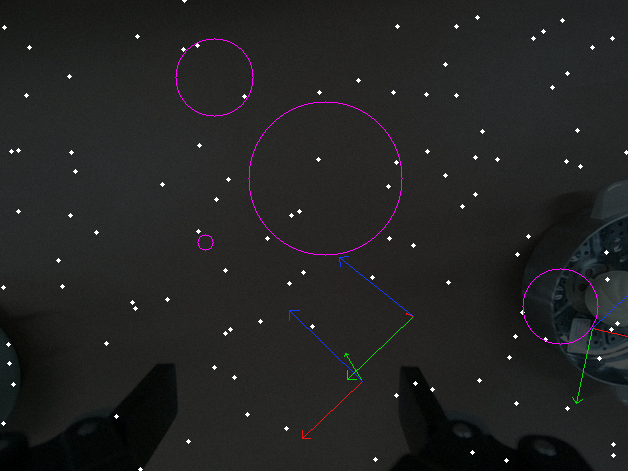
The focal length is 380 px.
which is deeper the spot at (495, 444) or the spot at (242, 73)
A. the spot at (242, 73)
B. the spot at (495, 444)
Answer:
A. the spot at (242, 73)
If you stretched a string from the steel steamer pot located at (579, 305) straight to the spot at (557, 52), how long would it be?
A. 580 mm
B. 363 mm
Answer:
B. 363 mm
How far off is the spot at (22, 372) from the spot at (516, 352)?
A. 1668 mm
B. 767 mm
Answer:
B. 767 mm
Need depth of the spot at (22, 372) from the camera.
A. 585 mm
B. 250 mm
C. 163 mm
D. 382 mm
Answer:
A. 585 mm
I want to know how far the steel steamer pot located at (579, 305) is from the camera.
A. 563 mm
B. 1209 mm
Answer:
A. 563 mm
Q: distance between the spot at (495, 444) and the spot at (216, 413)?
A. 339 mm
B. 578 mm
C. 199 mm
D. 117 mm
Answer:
B. 578 mm
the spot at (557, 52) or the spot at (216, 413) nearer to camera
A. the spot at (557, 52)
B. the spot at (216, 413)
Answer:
A. the spot at (557, 52)
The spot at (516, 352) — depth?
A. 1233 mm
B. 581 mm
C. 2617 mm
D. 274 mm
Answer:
B. 581 mm
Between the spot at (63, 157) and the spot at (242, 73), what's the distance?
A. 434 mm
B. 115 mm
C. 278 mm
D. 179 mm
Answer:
C. 278 mm
